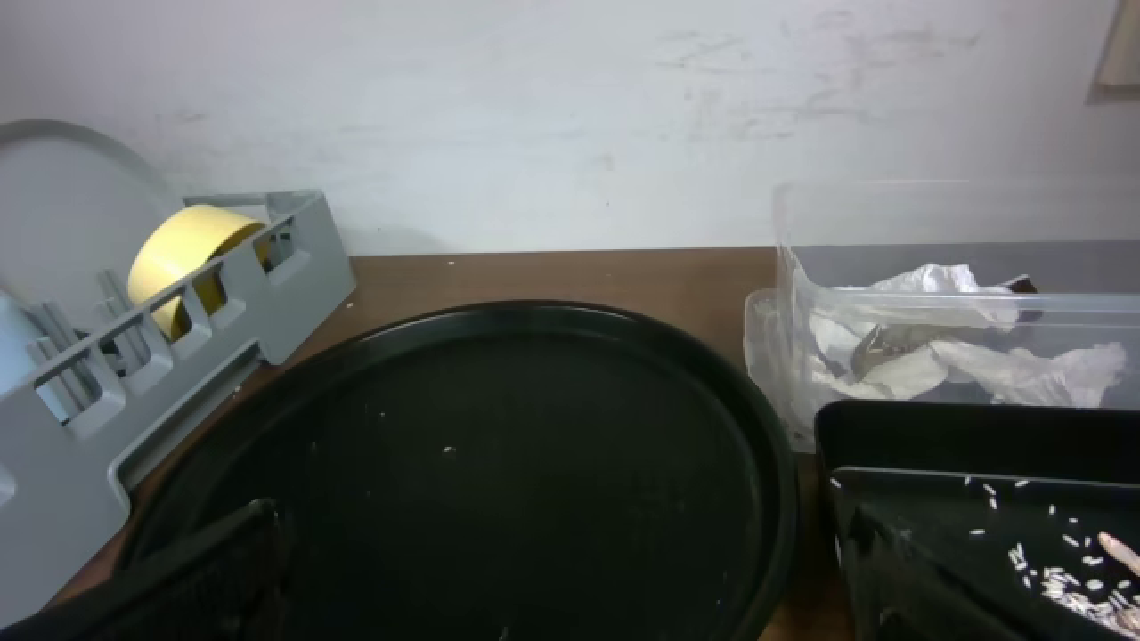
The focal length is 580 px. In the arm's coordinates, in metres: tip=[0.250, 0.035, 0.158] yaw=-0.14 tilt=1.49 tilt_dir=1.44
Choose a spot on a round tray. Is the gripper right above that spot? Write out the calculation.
Round tray: at (521, 460)
Going straight down, the gripper lands: below the image
Offset right in the image ≈ -0.043 m
Offset up in the image ≈ 0.198 m
Image right, in the arm's axes = (cos(yaw), sin(yaw)) = (cos(-0.14), sin(-0.14)) = (0.990, -0.140)
Image up, in the arm's axes = (-sin(yaw), cos(yaw)) = (0.140, 0.990)
Move = offset right * image right + offset up * image up = -0.043 * (0.990, -0.140) + 0.198 * (0.140, 0.990) = (-0.015, 0.202) m
Target = tip + move = (0.250, 0.035) + (-0.015, 0.202) = (0.235, 0.237) m
Distance to move = sqrt((-0.015)^2 + 0.202^2) = 0.203 m
Lined up (within 0.02 m)? 0.203 >= 0.02, so no
